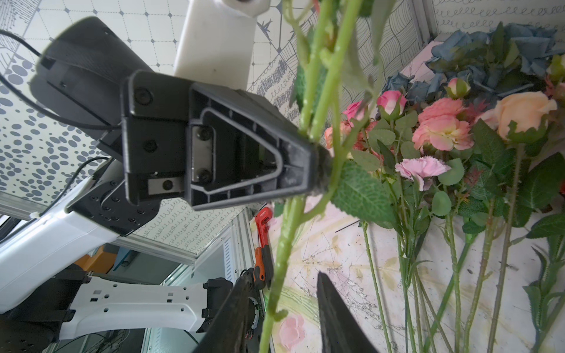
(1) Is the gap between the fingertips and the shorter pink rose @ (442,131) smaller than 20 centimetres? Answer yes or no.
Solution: No
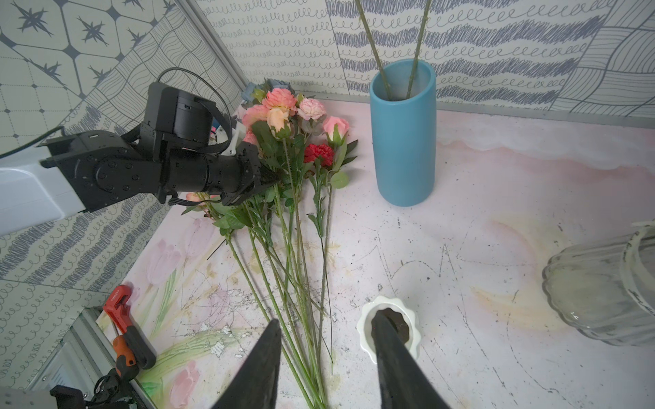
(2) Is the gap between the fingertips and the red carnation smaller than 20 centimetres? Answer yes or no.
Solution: No
